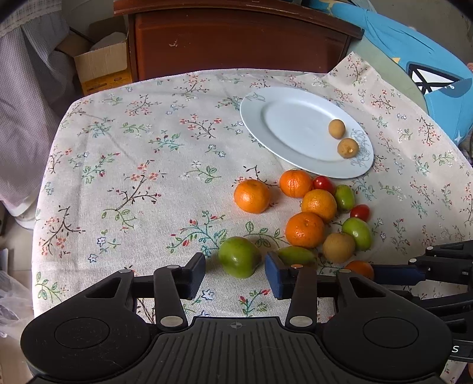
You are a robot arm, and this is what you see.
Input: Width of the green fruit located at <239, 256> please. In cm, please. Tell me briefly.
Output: 3.2 centimetres
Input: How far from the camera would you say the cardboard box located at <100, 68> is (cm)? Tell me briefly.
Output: Estimated at 35.0 centimetres.
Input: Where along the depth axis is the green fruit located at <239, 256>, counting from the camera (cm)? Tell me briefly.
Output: It's roughly 15.4 centimetres from the lens.
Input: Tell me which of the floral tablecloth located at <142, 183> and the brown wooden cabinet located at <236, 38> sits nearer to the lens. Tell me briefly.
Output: That would be the floral tablecloth.
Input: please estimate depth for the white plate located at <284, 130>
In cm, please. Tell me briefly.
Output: That's 28.2 centimetres.
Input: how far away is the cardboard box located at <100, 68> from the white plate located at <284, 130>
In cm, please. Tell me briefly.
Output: About 42.2 centimetres, straight-line.
